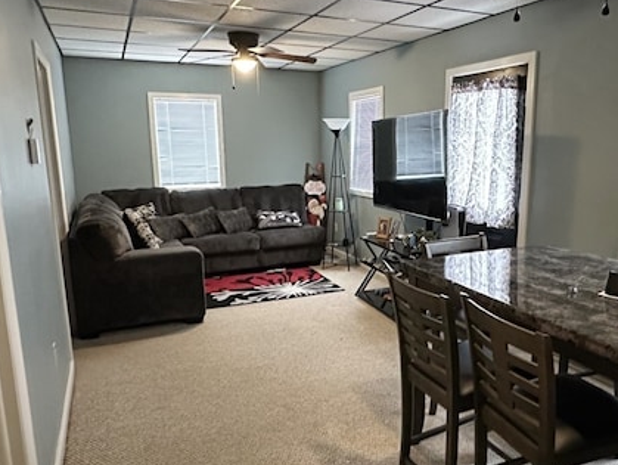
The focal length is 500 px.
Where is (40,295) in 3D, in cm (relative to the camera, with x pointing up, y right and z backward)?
(-29, -122, -250)

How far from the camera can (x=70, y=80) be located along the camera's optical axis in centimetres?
624

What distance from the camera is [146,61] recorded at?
254 inches

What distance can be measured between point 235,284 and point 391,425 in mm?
3167

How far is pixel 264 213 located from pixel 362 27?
2.70 metres

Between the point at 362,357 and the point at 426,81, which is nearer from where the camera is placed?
the point at 362,357

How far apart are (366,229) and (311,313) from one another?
2002mm

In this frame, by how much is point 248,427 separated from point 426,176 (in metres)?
2.46

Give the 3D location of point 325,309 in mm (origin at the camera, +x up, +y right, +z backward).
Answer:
(-690, 158, -4554)

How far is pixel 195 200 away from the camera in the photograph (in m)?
6.39

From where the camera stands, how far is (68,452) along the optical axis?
2.59 m

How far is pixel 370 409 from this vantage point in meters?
2.80

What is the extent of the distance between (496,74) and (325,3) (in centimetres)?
142

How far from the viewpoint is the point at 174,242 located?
5.63m

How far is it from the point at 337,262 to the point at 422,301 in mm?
4760

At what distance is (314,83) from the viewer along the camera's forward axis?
7.20 m

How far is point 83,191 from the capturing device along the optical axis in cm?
645

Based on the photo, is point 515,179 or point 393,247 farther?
point 393,247

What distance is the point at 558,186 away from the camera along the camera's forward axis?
3379mm

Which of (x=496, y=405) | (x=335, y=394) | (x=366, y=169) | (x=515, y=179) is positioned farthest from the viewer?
(x=366, y=169)

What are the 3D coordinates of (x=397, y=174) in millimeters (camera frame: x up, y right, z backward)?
(537, 834, -4652)

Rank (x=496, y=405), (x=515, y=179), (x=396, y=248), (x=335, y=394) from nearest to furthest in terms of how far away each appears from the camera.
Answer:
1. (x=496, y=405)
2. (x=335, y=394)
3. (x=515, y=179)
4. (x=396, y=248)

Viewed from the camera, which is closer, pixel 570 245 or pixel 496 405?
pixel 496 405
